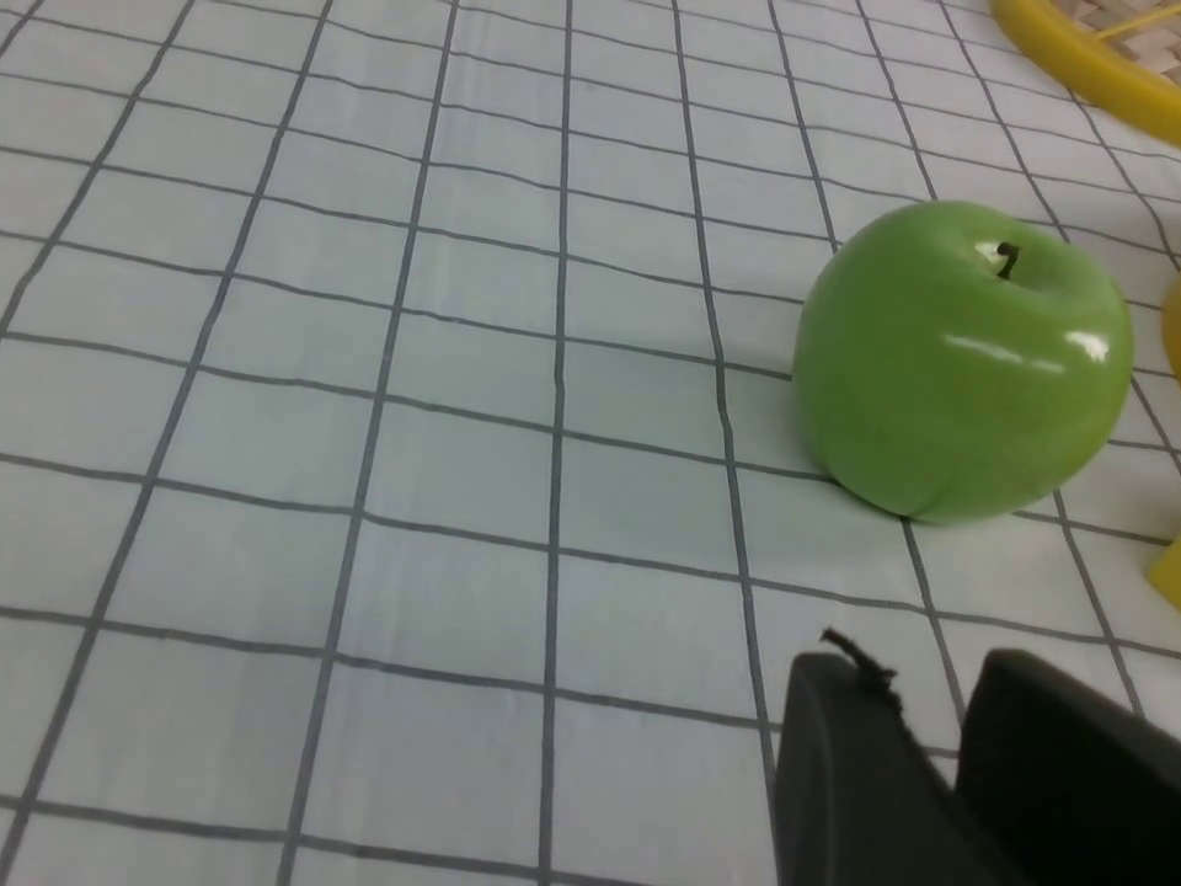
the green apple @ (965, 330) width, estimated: 3 inches
